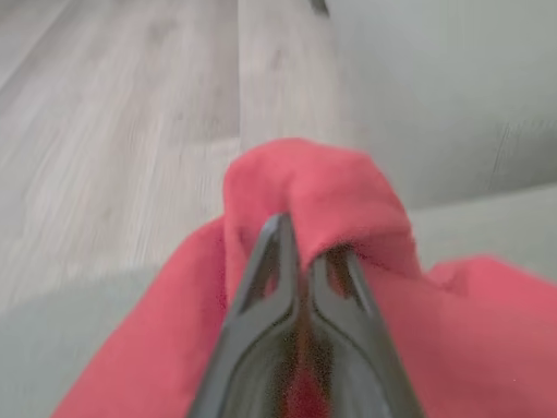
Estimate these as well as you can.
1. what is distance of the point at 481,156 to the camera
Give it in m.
0.506
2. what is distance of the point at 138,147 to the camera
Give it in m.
1.193
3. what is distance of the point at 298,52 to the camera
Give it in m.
1.438
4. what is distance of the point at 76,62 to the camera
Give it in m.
1.656
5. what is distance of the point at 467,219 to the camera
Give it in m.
0.333
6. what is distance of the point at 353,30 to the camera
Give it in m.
0.989
